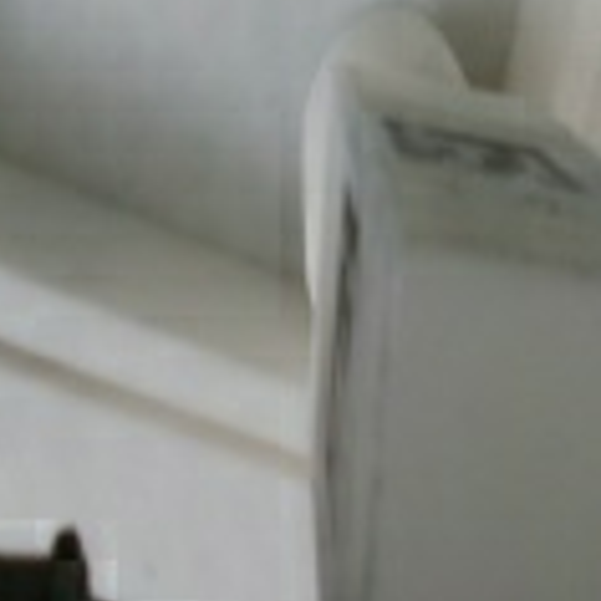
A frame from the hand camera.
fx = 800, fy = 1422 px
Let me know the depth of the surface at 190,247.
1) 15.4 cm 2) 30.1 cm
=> 1)
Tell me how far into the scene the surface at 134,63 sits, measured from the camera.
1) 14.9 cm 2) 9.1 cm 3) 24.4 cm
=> 1)
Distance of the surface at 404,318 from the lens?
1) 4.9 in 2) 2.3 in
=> 2)
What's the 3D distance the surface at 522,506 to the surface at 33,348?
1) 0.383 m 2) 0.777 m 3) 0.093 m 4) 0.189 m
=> 3)
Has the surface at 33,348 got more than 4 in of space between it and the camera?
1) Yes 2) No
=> 1)
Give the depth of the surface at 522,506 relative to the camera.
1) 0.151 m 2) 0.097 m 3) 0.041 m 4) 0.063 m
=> 4)
